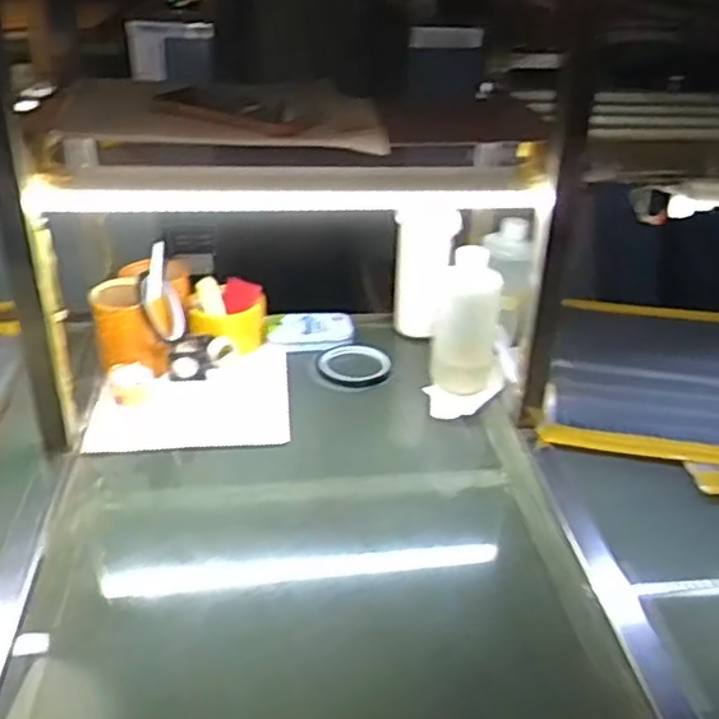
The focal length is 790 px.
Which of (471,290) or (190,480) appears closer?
(190,480)

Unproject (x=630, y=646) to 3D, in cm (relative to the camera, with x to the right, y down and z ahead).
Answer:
(21.1, 22.4, 61.6)

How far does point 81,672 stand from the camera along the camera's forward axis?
0.591 metres

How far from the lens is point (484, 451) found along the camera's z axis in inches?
34.17

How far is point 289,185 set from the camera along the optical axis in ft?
2.635

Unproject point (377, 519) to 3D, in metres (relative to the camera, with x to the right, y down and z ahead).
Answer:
(0.018, 0.161, 0.794)

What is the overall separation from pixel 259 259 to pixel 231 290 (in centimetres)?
116.0

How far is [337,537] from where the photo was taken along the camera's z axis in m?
0.810

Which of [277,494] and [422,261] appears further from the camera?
[422,261]

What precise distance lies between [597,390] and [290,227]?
3.969 feet

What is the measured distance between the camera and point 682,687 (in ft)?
1.935

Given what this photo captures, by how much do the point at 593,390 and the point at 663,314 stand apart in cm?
26.2

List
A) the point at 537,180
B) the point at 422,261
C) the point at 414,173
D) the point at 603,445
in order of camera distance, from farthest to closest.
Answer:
the point at 422,261, the point at 603,445, the point at 537,180, the point at 414,173

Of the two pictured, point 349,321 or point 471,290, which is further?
point 349,321

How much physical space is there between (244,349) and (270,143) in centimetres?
30.7

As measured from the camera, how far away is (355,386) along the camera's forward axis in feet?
3.156

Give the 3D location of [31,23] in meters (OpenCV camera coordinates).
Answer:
(-0.367, -0.376, 0.879)

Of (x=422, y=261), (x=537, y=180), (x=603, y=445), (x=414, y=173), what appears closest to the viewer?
(x=414, y=173)

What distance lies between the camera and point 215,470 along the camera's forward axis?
839 millimetres

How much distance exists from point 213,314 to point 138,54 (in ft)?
3.158

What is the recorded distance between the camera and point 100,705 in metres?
0.569

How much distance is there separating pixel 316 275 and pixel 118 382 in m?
1.191

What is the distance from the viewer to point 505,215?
1010mm
